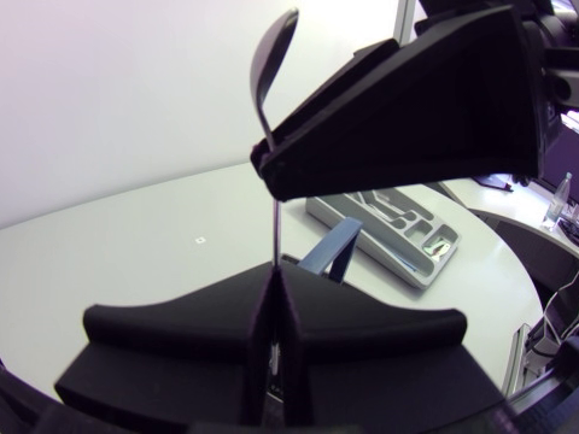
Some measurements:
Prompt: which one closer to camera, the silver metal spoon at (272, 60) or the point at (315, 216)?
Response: The silver metal spoon at (272, 60).

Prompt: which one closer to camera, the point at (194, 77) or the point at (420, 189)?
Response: The point at (194, 77).

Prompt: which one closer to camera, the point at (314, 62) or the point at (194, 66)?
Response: The point at (194, 66).

